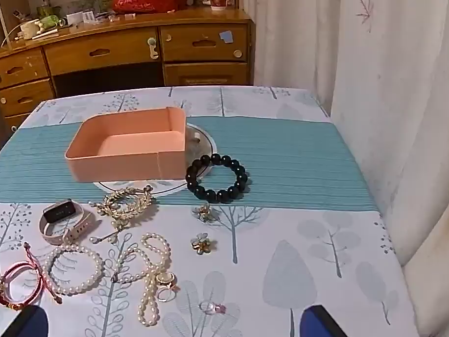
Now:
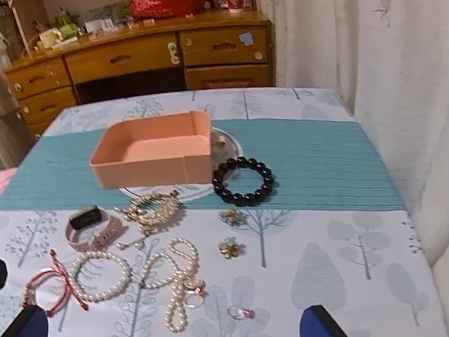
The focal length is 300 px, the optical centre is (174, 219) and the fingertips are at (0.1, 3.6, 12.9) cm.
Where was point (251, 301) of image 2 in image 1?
[222, 296]
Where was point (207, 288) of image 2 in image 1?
[179, 283]
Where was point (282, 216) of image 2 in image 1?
[254, 213]
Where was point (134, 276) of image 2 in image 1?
[107, 270]
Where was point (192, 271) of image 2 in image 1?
[164, 265]
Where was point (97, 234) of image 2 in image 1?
[70, 228]
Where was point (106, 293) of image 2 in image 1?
[79, 287]
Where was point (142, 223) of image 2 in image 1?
[115, 217]
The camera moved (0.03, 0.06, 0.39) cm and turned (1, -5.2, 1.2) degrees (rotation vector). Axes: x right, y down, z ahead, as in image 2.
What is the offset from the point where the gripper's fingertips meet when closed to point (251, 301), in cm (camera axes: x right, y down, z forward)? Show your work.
Match in image 1: (222, 296)
Lens distortion: small
Corrected for the turn = (222, 296) rotated by (-1, 5.2, -1.2) degrees = (252, 302)
Parallax in x = 252 - 251 = 1 px, too small to triangulate
Depth by eye ≈ 28.5 cm
Right of the camera ≈ 7.7 cm
Down from the camera ≈ 8.1 cm
From the fingertips = (right, down, depth) - fingertips = (7.7, 8.1, 28.5) - (0.1, 3.6, 12.9) = (7.6, 4.5, 15.6) cm
Between the fingers? no
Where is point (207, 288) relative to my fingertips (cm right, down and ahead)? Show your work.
Match in image 1: (179, 283)
Lens distortion: small
Corrected for the turn = (179, 283) rotated by (-1, 5.2, -1.2) degrees = (208, 288)
Parallax in x = 208 - 207 = 1 px, too small to triangulate
Depth by eye ≈ 30.6 cm
Right of the camera = (x - centre x) × depth / focal length = (207 - 174) × 30.6 / 300 = 3.4 cm
Down from the camera = (y - centre y) × depth / focal length = (288 - 219) × 30.6 / 300 = 7.0 cm
From the fingertips = (right, down, depth) - fingertips = (3.4, 7.0, 30.6) - (0.1, 3.6, 12.9) = (3.3, 3.4, 17.7) cm
Between the fingers? no
